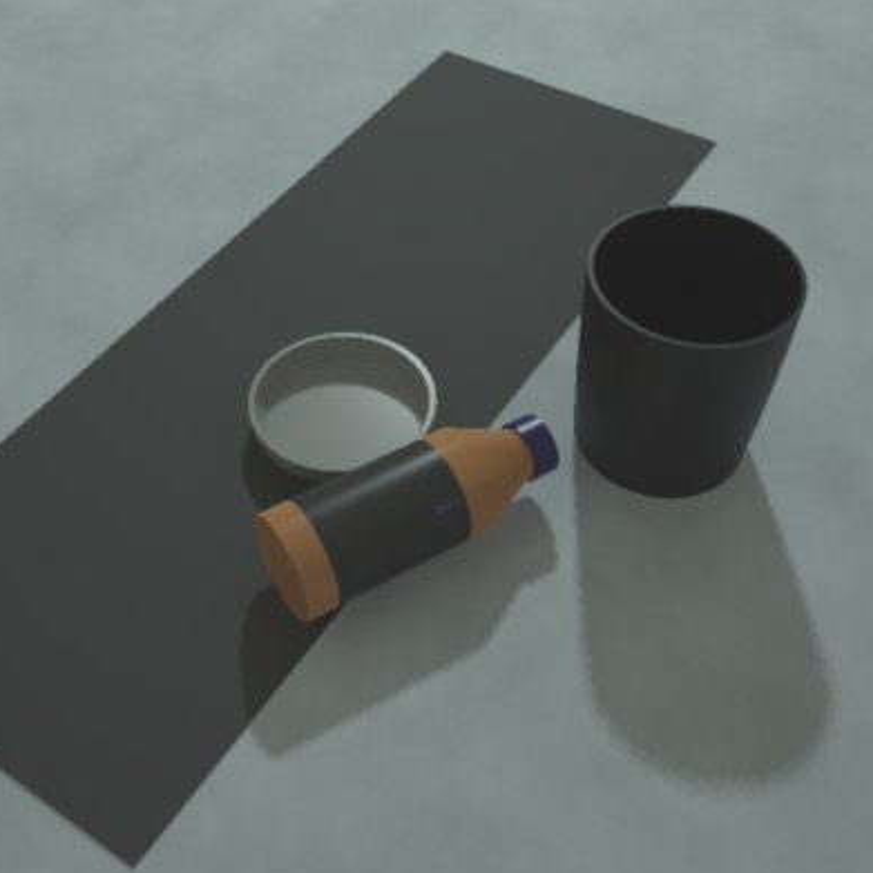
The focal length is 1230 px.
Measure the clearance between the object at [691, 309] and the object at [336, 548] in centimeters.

about 2.5 centimetres

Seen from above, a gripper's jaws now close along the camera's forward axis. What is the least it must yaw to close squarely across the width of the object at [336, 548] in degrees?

about 33°

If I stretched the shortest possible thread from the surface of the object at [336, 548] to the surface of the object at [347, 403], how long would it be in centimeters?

about 0.6 centimetres

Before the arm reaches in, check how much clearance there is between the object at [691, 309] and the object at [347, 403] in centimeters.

about 6.9 centimetres

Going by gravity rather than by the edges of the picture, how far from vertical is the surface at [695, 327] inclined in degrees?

about 4°

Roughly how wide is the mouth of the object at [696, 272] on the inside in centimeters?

about 9.1 centimetres

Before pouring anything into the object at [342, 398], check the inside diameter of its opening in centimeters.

about 8.9 centimetres

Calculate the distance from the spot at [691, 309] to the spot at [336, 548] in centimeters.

about 22.9 centimetres

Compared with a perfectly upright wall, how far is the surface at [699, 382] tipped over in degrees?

about 1°

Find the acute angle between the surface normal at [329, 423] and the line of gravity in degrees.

about 0°

